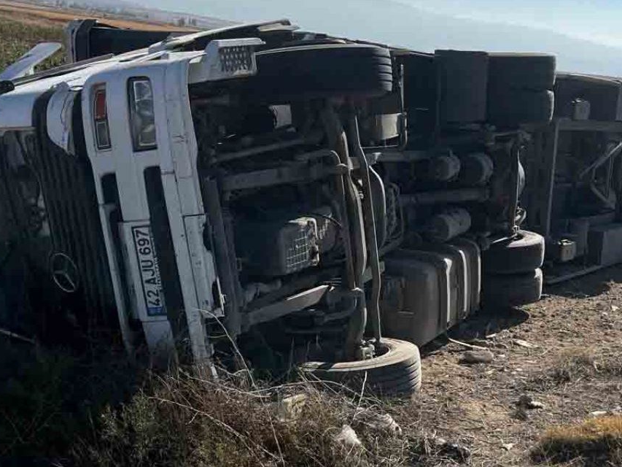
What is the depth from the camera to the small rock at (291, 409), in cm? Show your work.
Edge pixels: (274, 404), (306, 404)
Real span parallel to the image plane ≈ 14.4 cm
Apparent span = 306 - 274 = 32 px
Focal length ≈ 850 px
Distance from the camera = focal length * real span / apparent span = 850 * 14.4 / 32 = 382.5 cm
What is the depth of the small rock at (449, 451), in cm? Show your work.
Edge pixels: (433, 443), (470, 455)
Real span parallel to the image plane ≈ 18.7 cm
Apparent span = sqrt((470 - 433)^2 + (455 - 443)^2) = 39 px
Distance from the camera = focal length * real span / apparent span = 850 * 18.7 / 39 = 407.6 cm
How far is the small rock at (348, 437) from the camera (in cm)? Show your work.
Edge pixels: (340, 429), (362, 446)
Real span parallel to the image plane ≈ 12.5 cm
Apparent span = sqrt((362 - 340)^2 + (446 - 429)^2) = 28 px
Distance from the camera = focal length * real span / apparent span = 850 * 12.5 / 28 = 379.5 cm
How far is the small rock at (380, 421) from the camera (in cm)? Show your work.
Edge pixels: (353, 418), (402, 429)
Real span parallel to the image plane ≈ 23.7 cm
Apparent span = sqrt((402 - 353)^2 + (429 - 418)^2) = 50 px
Distance from the camera = focal length * real span / apparent span = 850 * 23.7 / 50 = 402.9 cm
